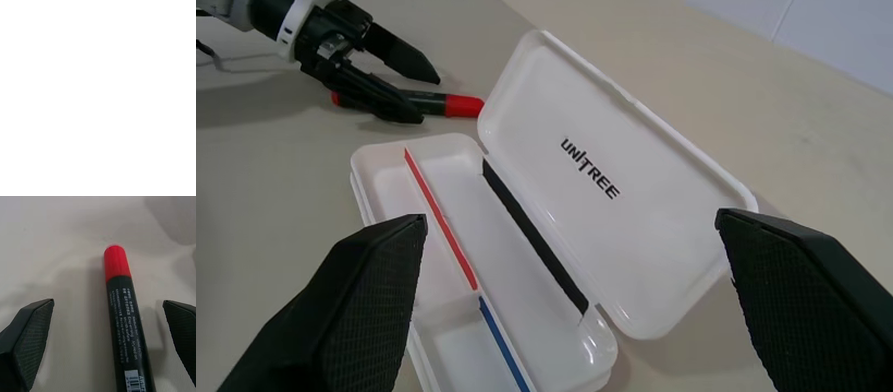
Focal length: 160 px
(1) How far does the red marker at pixel (122, 312) lie from the point of view of this shot?
A. 0.09 meters
B. 0.04 meters
Solution: A. 0.09 meters
(2) How far does the spot at (64, 257) lie from the point of view of this shot?
A. 0.07 meters
B. 0.14 meters
Solution: B. 0.14 meters
(3) How far does the spot at (33, 346) lie from the point of view of this shot?
A. 0.02 meters
B. 0.07 meters
C. 0.04 meters
Solution: B. 0.07 meters
(4) How far does the spot at (85, 303) lie from the point of view of this shot?
A. 0.07 meters
B. 0.20 meters
C. 0.12 meters
Solution: C. 0.12 meters
